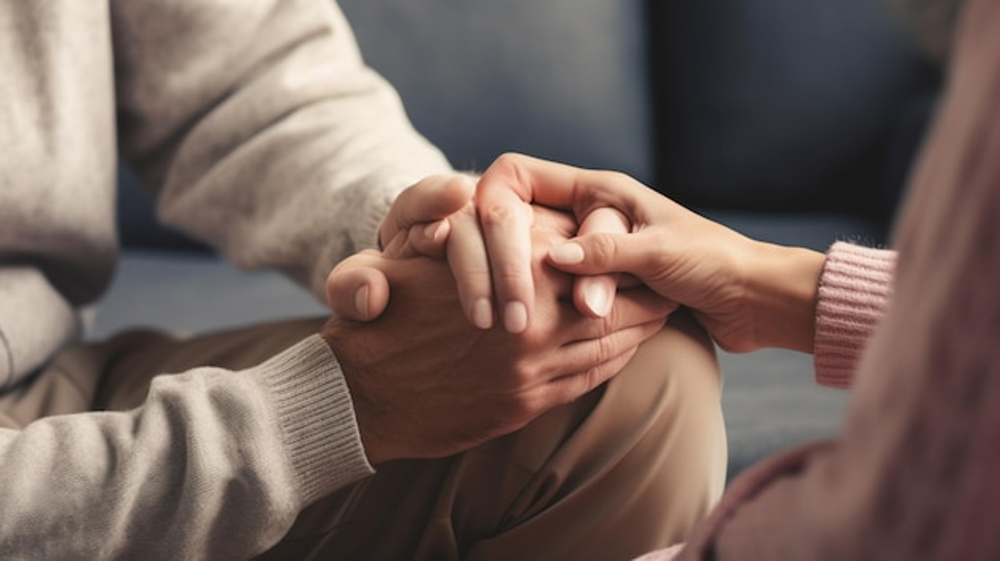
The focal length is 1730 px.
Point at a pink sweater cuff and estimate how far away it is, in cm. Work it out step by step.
Position in the image: (849, 307)
Opposite edges: (828, 384), (866, 248)
Apparent span = √((866 − 828)² + (384 − 248)²) = 141 px
Physical span ≈ 8.2 cm
Depth = focal length × physical span ÷ apparent span = 1730 × 8.2 ÷ 141 = 100.6 cm
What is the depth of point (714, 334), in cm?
102.3
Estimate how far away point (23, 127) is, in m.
1.128
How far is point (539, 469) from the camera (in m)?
0.974
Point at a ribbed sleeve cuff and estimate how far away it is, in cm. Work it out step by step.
Position in the image: (317, 417)
Opposite edges: (296, 346), (336, 489)
Apparent span = √((336 − 296)² + (489 − 346)²) = 148 px
Physical span ≈ 8.1 cm
Depth = focal length × physical span ÷ apparent span = 1730 × 8.1 ÷ 148 = 94.7 cm
